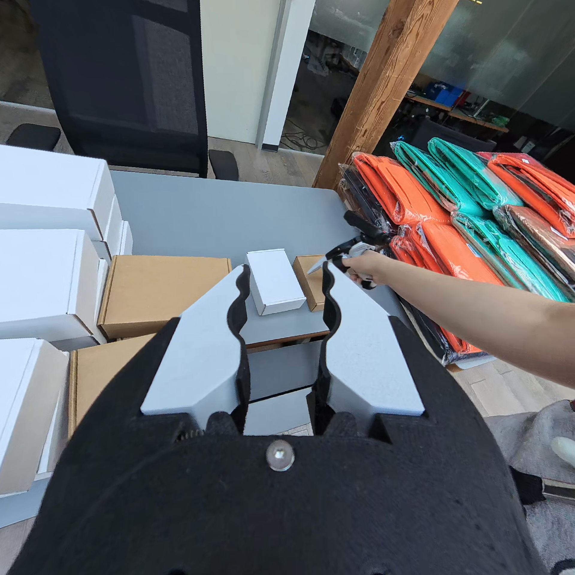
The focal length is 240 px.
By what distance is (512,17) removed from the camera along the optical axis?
2.14 meters

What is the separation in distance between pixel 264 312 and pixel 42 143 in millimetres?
818

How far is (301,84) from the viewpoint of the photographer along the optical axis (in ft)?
9.62

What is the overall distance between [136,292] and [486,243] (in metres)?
0.81

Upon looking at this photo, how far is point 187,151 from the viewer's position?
98.2 cm

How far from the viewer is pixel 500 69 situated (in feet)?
8.21

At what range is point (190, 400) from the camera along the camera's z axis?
0.06m

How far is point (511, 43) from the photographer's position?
2.32m

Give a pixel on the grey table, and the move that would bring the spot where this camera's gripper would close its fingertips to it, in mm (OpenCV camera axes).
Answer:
(199, 217), offset (-250, -183, 532)

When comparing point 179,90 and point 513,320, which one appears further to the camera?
point 179,90

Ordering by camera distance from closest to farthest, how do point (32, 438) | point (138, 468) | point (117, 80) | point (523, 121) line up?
1. point (138, 468)
2. point (32, 438)
3. point (117, 80)
4. point (523, 121)

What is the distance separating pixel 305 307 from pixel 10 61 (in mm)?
3479

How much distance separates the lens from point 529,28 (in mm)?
2243

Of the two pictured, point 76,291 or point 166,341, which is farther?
point 76,291

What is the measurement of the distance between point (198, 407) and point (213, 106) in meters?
2.70

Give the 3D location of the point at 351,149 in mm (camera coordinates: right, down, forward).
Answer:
(332, -718, 1253)

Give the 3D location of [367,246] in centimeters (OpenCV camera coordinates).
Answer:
(18.3, -9.3, 55.2)

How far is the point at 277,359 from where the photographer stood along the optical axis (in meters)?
0.53
